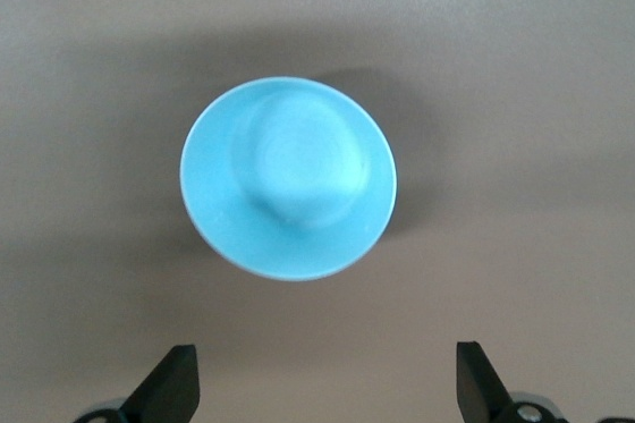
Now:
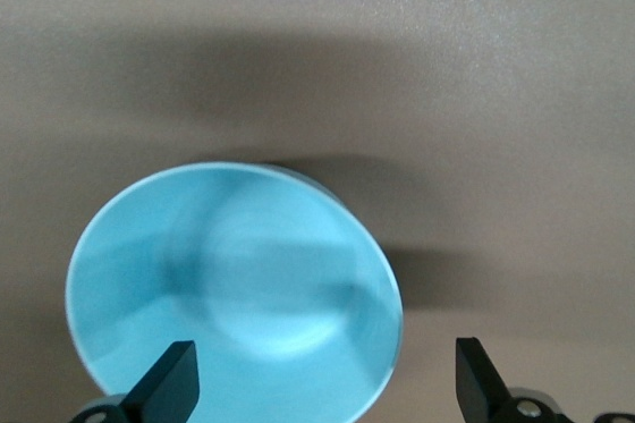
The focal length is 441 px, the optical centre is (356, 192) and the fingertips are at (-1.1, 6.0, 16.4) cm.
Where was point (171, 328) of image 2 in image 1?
[245, 212]
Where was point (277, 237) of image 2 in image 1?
[307, 137]
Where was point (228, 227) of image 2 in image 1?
[272, 134]
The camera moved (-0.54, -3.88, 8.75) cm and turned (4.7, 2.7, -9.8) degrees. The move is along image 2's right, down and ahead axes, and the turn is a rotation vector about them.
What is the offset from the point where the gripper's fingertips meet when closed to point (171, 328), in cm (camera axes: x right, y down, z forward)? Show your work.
Match in image 1: (245, 212)
Lens distortion: small
Without the rotation = (245, 212) rotated by (-4.7, -2.7, 9.8) degrees = (217, 227)
Shift in y = 227 − 328 = -101 px
Pixels from centre = 227 − 192 = 35 px
Depth = (focal length × move down − pixels from centre × move ahead) / shift = (441 × (-3.88) − 35 × 8.75) / (-101) = (-1711.08 − 306.25) / (-101) = -2017.33 / (-101) = 20.0 cm
Right of the camera = (x − centre x) × depth / focal length = (171 − 356) × 20.0 / 441 = -8.4 cm
Down from the camera = (y − centre y) × depth / focal length = (328 − 192) × 20.0 / 441 = 6.2 cm
Offset = (right, down, depth) − fingertips = (-8.4, 6.2, 20.0) − (-1.1, 6.0, 16.4) = (-7.3, 0.2, 3.6) cm
Between the fingers? no
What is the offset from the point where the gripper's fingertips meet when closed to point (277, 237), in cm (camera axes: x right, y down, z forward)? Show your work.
Match in image 1: (307, 137)
Lens distortion: small
Without the rotation = (307, 137) rotated by (-4.7, -2.7, 9.8) degrees = (293, 164)
Shift in y = 164 − 237 = -73 px
Pixels from centre = 164 − 192 = -28 px
Depth = (focal length × move down − pixels from centre × move ahead) / shift = (441 × (-3.88) − (-28) × 8.75) / (-73) = (-1711.08 − (-245)) / (-73) = -1466.08 / (-73) = 20.1 cm
Right of the camera = (x − centre x) × depth / focal length = (277 − 356) × 20.1 / 441 = -3.6 cm
Down from the camera = (y − centre y) × depth / focal length = (237 − 192) × 20.1 / 441 = 2.1 cm
Offset = (right, down, depth) − fingertips = (-3.6, 2.1, 20.1) − (-1.1, 6.0, 16.4) = (-2.5, -3.9, 3.7) cm
Between the fingers? no
